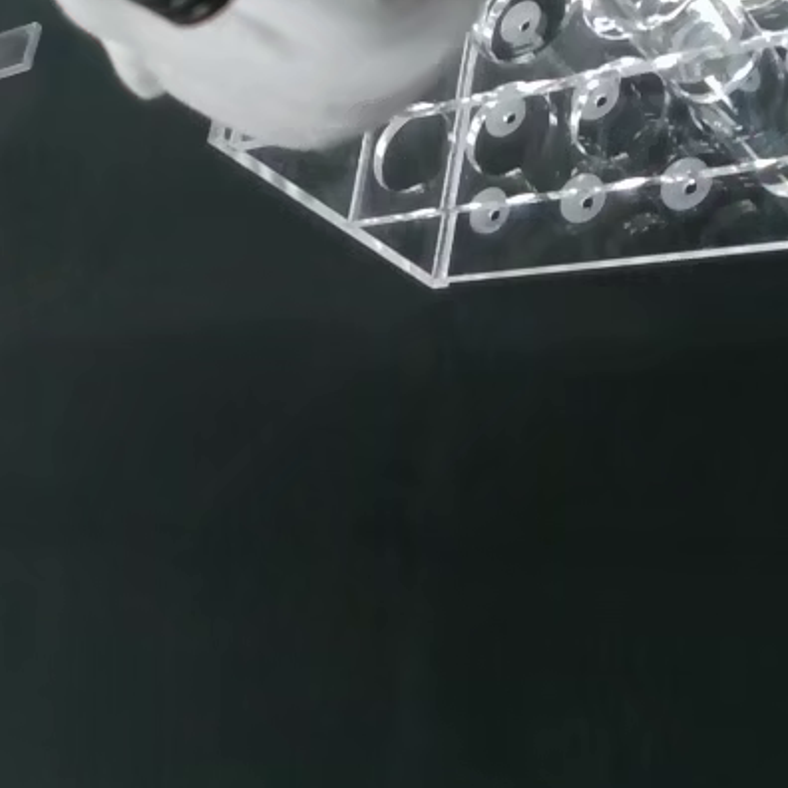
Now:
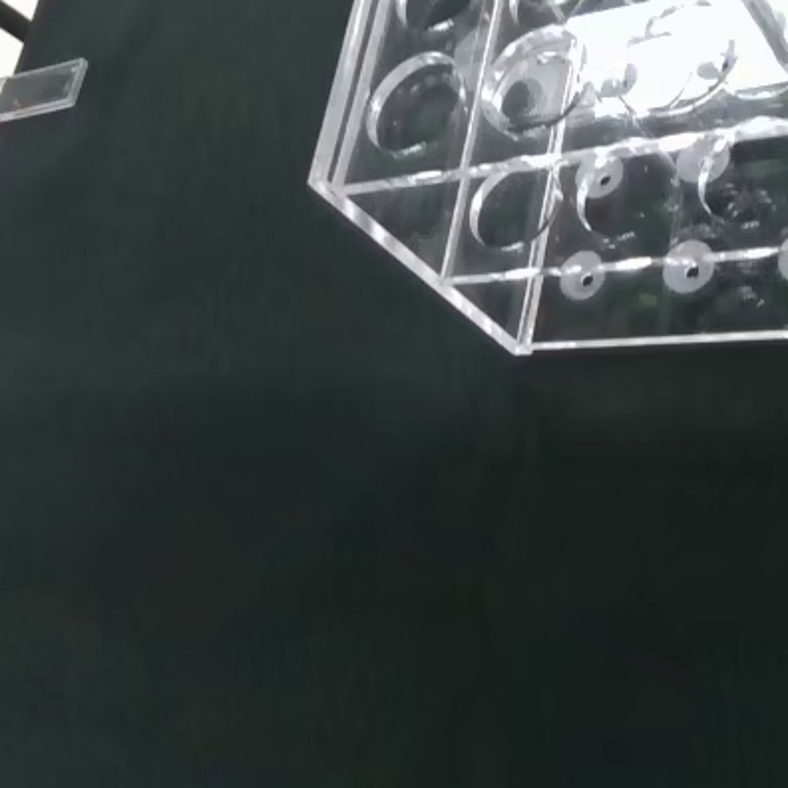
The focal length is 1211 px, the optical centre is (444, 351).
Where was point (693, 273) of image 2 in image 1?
[587, 204]
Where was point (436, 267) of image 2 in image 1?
[343, 212]
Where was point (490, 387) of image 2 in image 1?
[411, 320]
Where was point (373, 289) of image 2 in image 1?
[305, 233]
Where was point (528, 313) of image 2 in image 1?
[442, 248]
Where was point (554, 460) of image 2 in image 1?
[467, 385]
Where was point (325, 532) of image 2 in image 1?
[268, 462]
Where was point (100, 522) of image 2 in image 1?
[70, 464]
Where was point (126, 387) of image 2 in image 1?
[88, 337]
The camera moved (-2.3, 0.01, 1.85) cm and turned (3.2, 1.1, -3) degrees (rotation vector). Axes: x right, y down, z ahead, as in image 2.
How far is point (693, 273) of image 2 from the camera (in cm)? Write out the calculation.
Same point in image 1: (587, 204)
Lens distortion: small
With the camera's turn undone = (587, 204) rotated by (-3.2, -1.1, 3) degrees = (568, 279)
Shift in x = 568 - 693 = -125 px
Pixels from centre = 568 - 444 = 124 px
Depth = (focal length * move right - pixels from centre * move ahead) / shift = (1211 * (-2.3) - 124 * 1.85) / (-125) = (-2785.3 - 229.4) / (-125) = -3014.7 / (-125) = 24.1 cm
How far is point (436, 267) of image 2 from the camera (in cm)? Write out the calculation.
Same point in image 1: (343, 212)
Lens distortion: small
With the camera's turn undone = (343, 212) rotated by (-3.2, -1.1, 3) degrees = (326, 274)
Shift in x = 326 - 436 = -110 px
Pixels from centre = 326 - 444 = -118 px
Depth = (focal length * move right - pixels from centre * move ahead) / shift = (1211 * (-2.3) - (-118) * 1.85) / (-110) = (-2785.3 - (-218.3)) / (-110) = -2567 / (-110) = 23.3 cm
